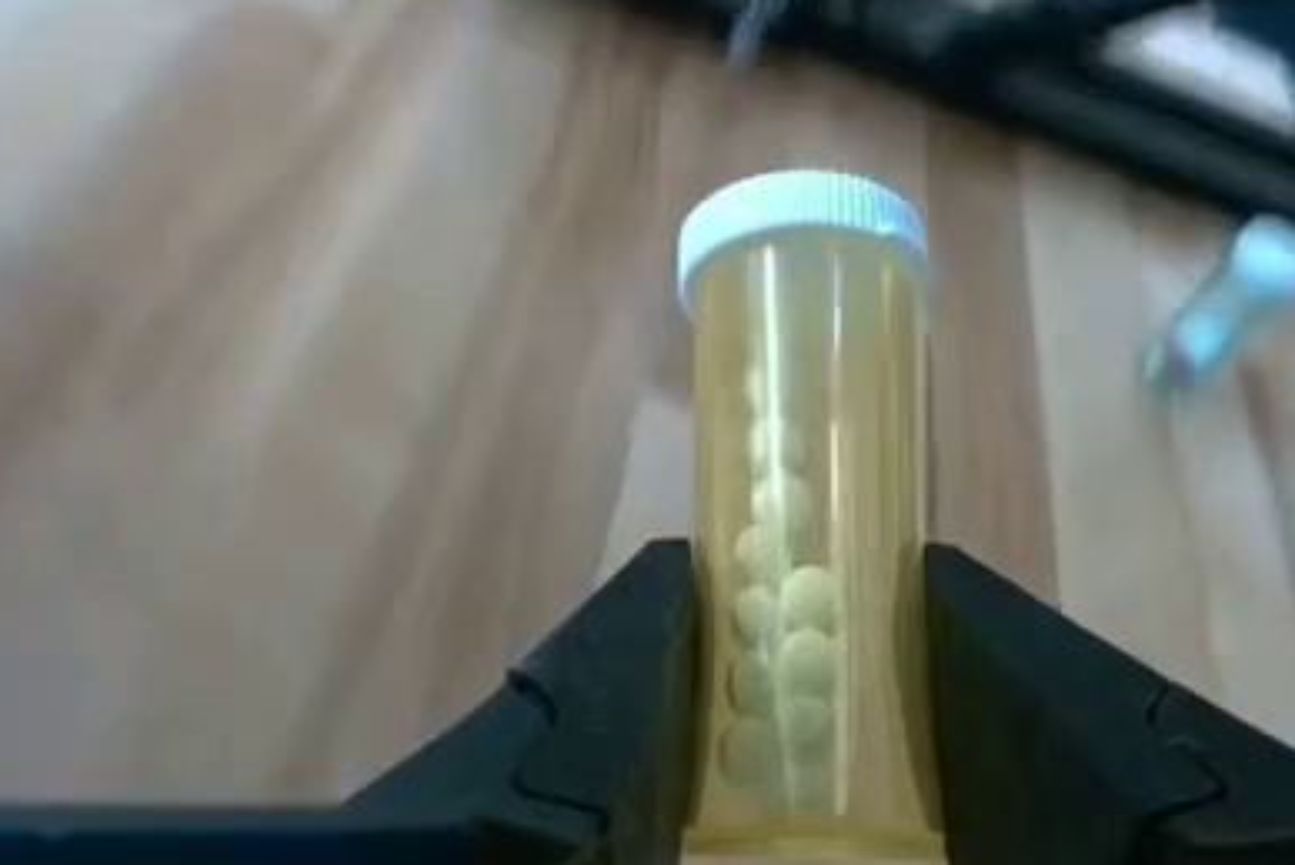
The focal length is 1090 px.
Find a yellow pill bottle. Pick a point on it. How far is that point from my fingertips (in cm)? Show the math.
Where the fingertips would meet: pixel (821, 598), depth ≈ 11.0 cm
Yellow pill bottle: pixel (799, 245), depth ≈ 11.3 cm
Forward = object depth - fingertip depth = 11.3 - 11.0 = 0.3 cm
Right of the fingertips ≈ -0.2 cm
Down from the fingertips ≈ -3.6 cm
Straight-line distance = sqrt(forward^2 + right^2 + down^2) = sqrt(0.3^2 + (-0.2)^2 + (-3.6)^2) = 3.6 cm
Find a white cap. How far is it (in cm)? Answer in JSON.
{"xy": [1273, 262], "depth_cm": 34.9}
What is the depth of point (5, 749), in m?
0.203
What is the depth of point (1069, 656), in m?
0.079
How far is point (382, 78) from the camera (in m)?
0.355
